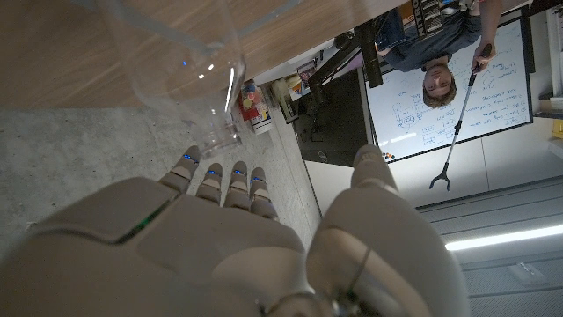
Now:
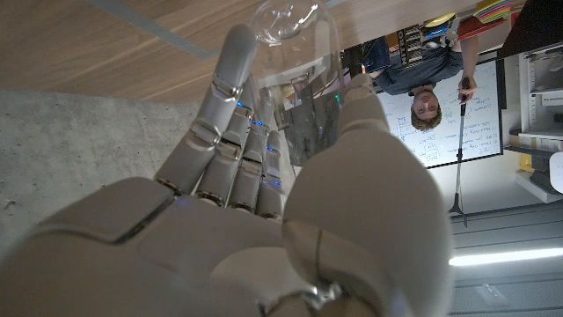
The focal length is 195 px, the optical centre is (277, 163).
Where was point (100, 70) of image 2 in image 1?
[104, 80]
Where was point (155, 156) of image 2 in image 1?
[168, 162]
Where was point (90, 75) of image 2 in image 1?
[94, 86]
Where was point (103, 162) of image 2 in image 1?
[118, 174]
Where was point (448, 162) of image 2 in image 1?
[469, 137]
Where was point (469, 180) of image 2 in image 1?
[494, 153]
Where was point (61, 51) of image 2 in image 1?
[61, 64]
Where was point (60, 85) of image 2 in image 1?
[67, 101]
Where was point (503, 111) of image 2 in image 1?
[531, 75]
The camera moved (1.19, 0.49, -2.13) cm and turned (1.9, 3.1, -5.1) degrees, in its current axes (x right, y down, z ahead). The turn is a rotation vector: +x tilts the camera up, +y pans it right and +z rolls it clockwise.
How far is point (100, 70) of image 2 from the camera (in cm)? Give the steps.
In image 1: (104, 80)
Lens distortion: small, but non-square pixels can throw off triangulation
Depth by eye ≈ 28.5 cm
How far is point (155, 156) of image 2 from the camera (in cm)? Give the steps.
In image 1: (168, 162)
Lens distortion: small
Without the rotation = (168, 162) rotated by (-1.9, -3.1, 5.1) degrees = (154, 158)
Disparity in y = 158 - 156 = 2 px, too small to triangulate
Depth by eye ≈ 48.3 cm
